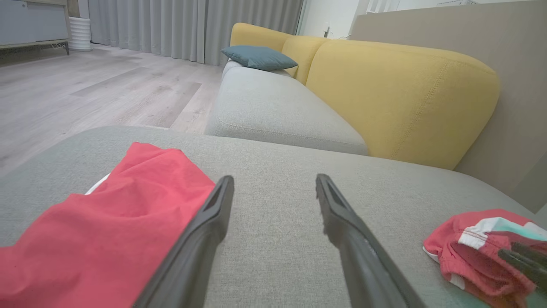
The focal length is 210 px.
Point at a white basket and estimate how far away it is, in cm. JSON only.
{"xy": [80, 26], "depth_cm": 227.6}
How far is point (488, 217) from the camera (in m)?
0.24
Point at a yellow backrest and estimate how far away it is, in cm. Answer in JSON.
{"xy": [413, 94], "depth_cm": 63.4}
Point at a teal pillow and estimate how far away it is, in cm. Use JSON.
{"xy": [255, 57], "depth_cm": 156.0}
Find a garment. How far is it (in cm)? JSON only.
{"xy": [82, 260], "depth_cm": 14.0}
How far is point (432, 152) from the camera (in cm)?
68.6
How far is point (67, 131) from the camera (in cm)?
96.4
